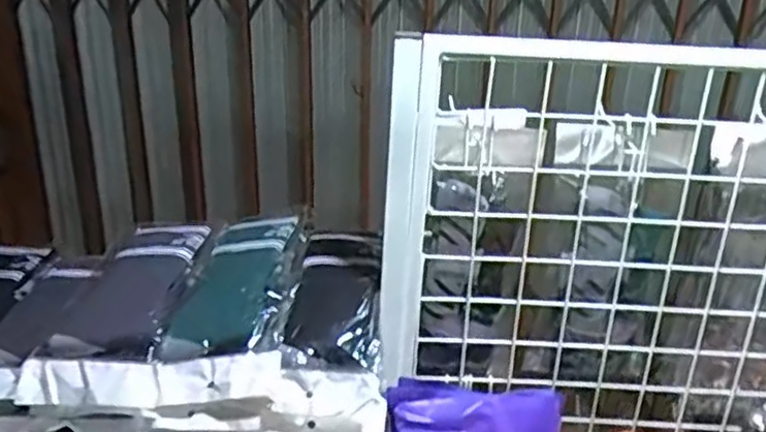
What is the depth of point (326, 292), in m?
0.719
